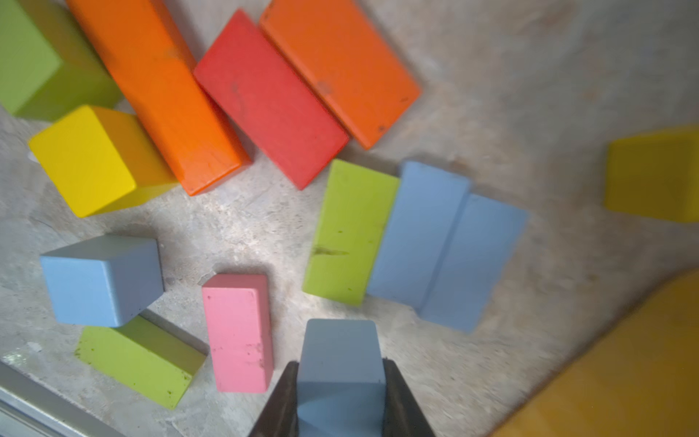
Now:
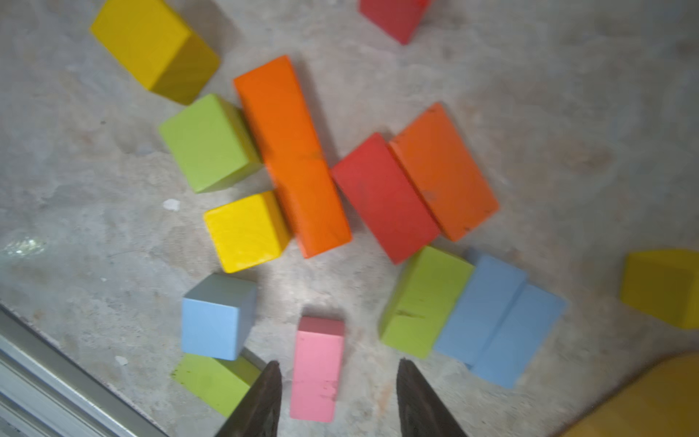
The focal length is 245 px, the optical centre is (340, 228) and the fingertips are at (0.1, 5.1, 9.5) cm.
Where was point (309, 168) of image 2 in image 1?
[167, 74]
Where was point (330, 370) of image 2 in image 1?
[250, 331]
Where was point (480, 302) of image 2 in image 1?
[415, 225]
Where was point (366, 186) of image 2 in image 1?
[242, 87]
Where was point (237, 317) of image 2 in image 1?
[108, 272]
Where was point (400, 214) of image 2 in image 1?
[292, 119]
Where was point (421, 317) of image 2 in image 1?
[344, 253]
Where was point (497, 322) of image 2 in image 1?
[441, 249]
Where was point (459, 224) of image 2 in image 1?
[370, 123]
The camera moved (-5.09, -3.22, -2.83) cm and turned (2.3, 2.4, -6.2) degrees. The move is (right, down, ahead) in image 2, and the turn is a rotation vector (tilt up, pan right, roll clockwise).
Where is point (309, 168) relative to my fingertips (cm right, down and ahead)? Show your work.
Same point in image 1: (167, 74)
Lens distortion: small
Without the rotation = (167, 74) rotated by (-2.3, -2.4, 6.2) degrees = (173, 65)
Parallax in x = 173 - 309 = -136 px
Pixels from centre = 173 - 340 = -167 px
Depth = (focal length × move right - pixels from centre × move ahead) / parallax = (245 × (-5.09) - (-167) × (-2.83)) / (-136) = (-1247.05 - 472.61) / (-136) = -1719.66 / (-136) = 12.6 cm
Right of the camera ≈ -1.6 cm
Down from the camera ≈ -2.9 cm
From the fingertips = (right, down, depth) - fingertips = (-1.6, -2.9, 12.6) - (0.1, 5.1, 9.5) = (-1.7, -8.0, 3.1) cm
Between the fingers? no
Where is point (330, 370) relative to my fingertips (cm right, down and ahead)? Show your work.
Same point in image 1: (250, 331)
Lens distortion: small
Without the rotation = (250, 331) rotated by (-2.3, -2.4, 6.2) degrees = (225, 333)
Parallax in x = 225 - 330 = -105 px
Pixels from centre = 225 - 340 = -115 px
Depth = (focal length × move right - pixels from centre × move ahead) / parallax = (245 × (-5.09) - (-115) × (-2.83)) / (-105) = (-1247.05 - 325.45) / (-105) = -1572.5 / (-105) = 15.0 cm
Right of the camera ≈ -0.6 cm
Down from the camera ≈ 8.1 cm
From the fingertips = (right, down, depth) - fingertips = (-0.6, 8.1, 15.0) - (0.1, 5.1, 9.5) = (-0.7, 3.0, 5.5) cm
Between the fingers? no
